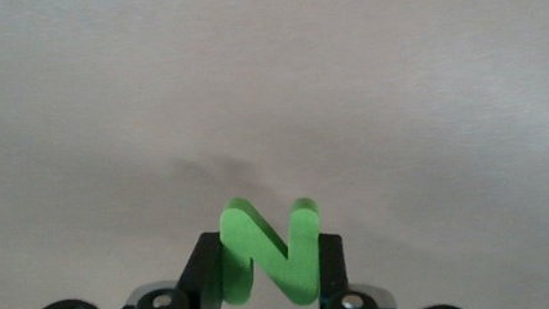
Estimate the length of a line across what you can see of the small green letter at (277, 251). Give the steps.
True span: about 2.8 cm
Endpoints: (224, 251), (318, 251)
Span in the image = 318 - 224 = 94 px
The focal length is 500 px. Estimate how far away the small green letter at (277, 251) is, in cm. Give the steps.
Depth = focal length * true span / span in the image = 500 * 2.8 / 94 = 14.9 cm
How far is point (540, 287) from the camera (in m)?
0.21
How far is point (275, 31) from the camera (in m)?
0.19
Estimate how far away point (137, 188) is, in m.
0.19
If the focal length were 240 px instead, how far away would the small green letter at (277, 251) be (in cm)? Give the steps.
Depth = focal length * true span / span in the image = 240 * 2.8 / 94 = 7.1 cm
